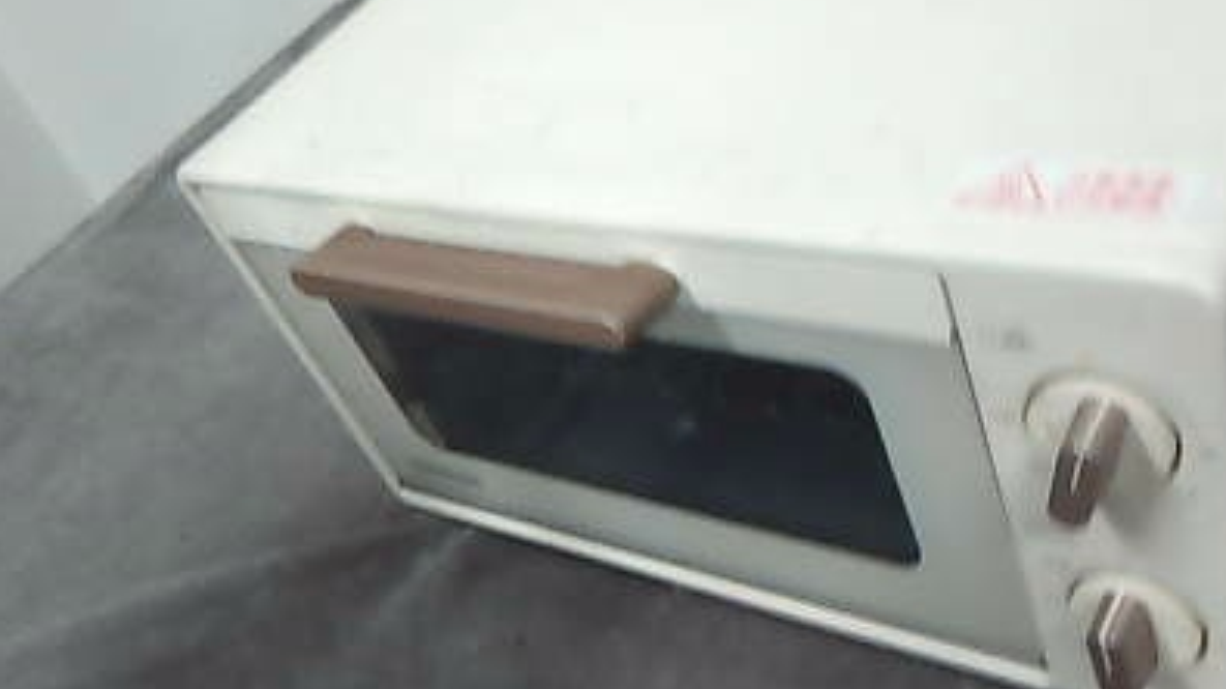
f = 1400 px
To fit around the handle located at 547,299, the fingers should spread 2.2 cm.
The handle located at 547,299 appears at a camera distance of 38.0 cm.
